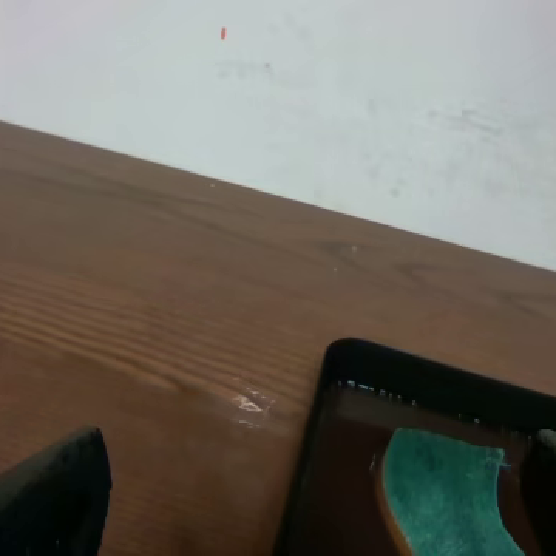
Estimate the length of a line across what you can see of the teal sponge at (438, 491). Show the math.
Physical size: about 6.4 cm
Edge pixels: (383, 491), (496, 491)
Apparent size = 496 - 383 = 113 px
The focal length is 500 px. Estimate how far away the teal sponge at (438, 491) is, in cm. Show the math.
Depth = focal length * physical size / apparent size = 500 * 6.4 / 113 = 28.3 cm
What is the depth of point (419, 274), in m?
0.529
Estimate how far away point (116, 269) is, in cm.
41.6
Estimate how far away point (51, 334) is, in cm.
33.8
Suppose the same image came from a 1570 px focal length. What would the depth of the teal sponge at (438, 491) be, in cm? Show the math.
Depth = focal length * physical size / apparent size = 1570 * 6.4 / 113 = 88.9 cm
